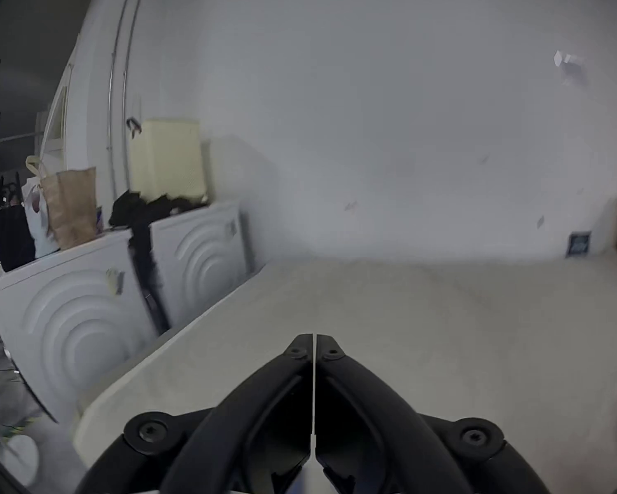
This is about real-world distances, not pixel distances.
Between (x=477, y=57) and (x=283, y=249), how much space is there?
1449 millimetres

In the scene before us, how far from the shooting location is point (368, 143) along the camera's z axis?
3.247ft

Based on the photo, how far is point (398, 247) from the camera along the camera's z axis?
1084 mm

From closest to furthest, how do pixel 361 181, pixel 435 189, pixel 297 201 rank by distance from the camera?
pixel 435 189, pixel 361 181, pixel 297 201

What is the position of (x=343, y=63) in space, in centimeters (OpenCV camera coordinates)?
(16.1, -87.9, 89.2)

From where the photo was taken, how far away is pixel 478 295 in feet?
2.114

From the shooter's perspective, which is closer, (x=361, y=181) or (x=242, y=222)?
(x=361, y=181)

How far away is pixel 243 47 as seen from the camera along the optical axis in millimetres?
1035

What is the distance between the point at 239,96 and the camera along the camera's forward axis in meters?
1.153

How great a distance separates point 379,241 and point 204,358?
0.904 metres

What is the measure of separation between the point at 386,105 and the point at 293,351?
1112mm

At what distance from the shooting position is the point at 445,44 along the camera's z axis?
0.671m

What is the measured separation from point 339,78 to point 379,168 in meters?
0.489

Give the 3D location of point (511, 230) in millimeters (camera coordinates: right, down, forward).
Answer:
(954, -63, 831)

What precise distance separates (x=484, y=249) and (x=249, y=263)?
1348 millimetres

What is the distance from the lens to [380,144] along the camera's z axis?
0.970m

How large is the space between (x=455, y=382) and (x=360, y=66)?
48.80 inches

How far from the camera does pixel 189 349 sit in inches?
22.52

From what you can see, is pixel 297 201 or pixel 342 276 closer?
pixel 342 276

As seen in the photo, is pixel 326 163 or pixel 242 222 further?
pixel 242 222

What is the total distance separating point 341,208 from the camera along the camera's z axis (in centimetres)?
113.8

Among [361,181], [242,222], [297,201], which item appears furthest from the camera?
[242,222]

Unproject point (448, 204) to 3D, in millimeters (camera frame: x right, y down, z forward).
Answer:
(635, -187, 928)
